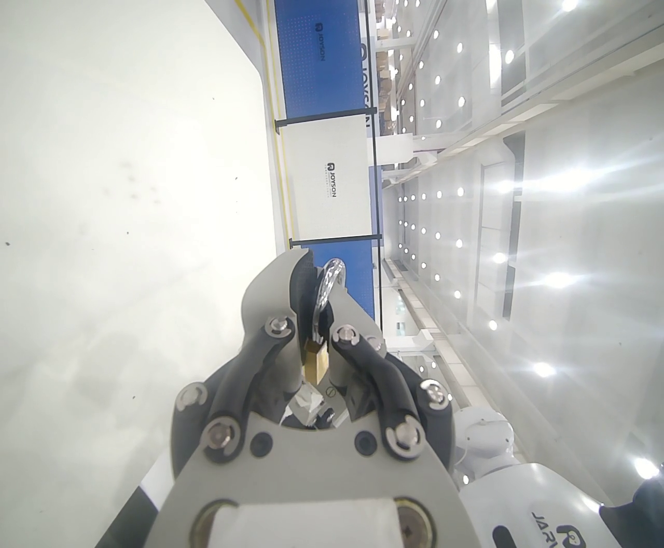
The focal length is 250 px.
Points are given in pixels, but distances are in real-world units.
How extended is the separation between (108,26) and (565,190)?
15.258ft

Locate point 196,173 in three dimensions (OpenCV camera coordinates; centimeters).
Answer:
(-18.0, -14.3, 34.7)

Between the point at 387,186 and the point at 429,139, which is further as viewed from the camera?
the point at 387,186

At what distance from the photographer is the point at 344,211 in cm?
304.3

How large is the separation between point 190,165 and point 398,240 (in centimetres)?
855.7

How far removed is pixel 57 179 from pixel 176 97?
8.05 inches

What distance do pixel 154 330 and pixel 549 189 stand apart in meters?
4.83

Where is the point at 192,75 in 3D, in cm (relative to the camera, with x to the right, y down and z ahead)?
(-18.4, -28.2, 33.5)

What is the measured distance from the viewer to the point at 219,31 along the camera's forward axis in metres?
0.40

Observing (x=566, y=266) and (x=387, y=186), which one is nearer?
(x=566, y=266)

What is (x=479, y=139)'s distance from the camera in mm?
4741

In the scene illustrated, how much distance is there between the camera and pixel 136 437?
243mm

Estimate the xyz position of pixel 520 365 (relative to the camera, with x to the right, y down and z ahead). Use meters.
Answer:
(3.448, 1.588, 4.158)

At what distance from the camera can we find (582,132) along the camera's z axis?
9.132 feet

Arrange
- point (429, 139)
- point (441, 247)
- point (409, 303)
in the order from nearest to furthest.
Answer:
point (429, 139), point (441, 247), point (409, 303)

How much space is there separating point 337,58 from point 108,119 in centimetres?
322.8

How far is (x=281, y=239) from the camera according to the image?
3.04 meters

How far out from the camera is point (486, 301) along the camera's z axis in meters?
5.08

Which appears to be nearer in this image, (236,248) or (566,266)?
(236,248)

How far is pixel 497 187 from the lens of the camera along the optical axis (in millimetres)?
4524

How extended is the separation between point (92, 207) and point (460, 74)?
22.980 ft

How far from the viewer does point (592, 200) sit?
277.6 cm

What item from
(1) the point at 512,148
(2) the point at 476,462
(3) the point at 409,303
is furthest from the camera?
(3) the point at 409,303
